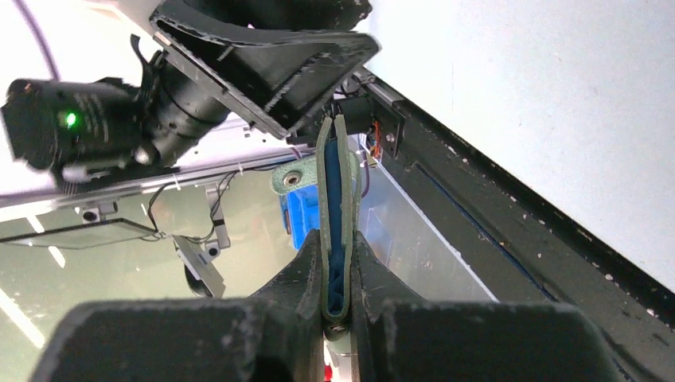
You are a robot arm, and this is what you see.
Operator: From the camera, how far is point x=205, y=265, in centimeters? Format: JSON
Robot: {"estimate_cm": 85.1}
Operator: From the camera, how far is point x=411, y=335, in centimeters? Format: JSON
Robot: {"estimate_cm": 3.2}
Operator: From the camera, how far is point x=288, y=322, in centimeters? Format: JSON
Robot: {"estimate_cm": 3.7}
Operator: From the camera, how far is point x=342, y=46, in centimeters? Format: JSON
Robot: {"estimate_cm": 20.0}
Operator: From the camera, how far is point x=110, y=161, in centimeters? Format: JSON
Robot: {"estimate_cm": 23.2}
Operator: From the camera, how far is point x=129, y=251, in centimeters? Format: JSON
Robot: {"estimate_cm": 113.0}
